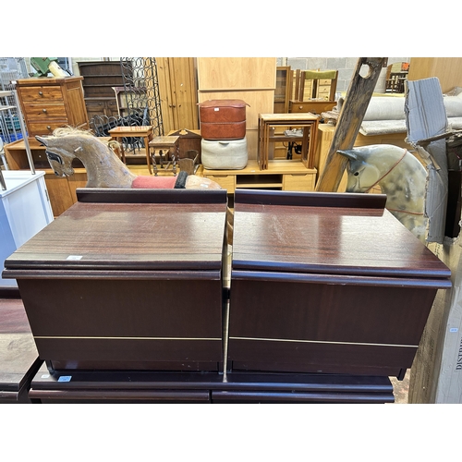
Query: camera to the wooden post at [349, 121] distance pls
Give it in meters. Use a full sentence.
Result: The distance from the camera to the wooden post at [349, 121] is 1.875m.
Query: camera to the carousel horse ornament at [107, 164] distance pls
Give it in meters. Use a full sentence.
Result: The distance from the camera to the carousel horse ornament at [107, 164] is 2.468m.
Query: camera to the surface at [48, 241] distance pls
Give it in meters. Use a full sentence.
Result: The distance from the camera to the surface at [48, 241] is 1.399m.
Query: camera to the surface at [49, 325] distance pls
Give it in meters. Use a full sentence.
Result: The distance from the camera to the surface at [49, 325] is 1.377m.
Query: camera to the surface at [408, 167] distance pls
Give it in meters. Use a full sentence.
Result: The distance from the camera to the surface at [408, 167] is 1.855m.
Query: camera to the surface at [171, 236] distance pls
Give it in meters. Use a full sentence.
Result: The distance from the camera to the surface at [171, 236] is 1.418m.
